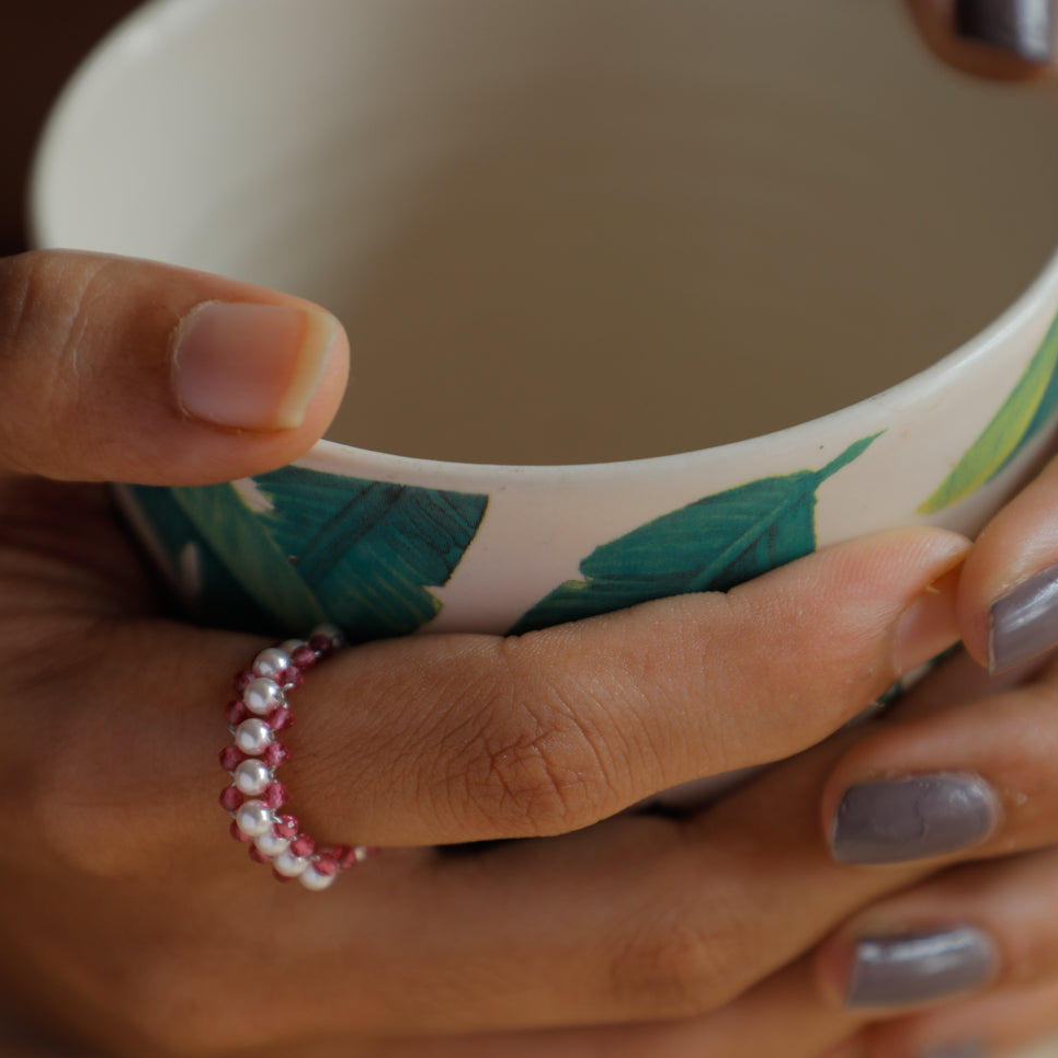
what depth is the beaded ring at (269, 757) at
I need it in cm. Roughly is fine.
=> Depth: 19 centimetres.
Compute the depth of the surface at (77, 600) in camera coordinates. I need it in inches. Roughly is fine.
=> It's roughly 8 inches from the lens.
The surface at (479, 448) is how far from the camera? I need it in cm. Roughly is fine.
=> Maybe 27 centimetres.
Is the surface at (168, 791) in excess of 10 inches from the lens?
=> no
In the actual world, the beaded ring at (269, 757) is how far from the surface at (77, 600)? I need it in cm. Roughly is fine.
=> The distance is about 4 centimetres.
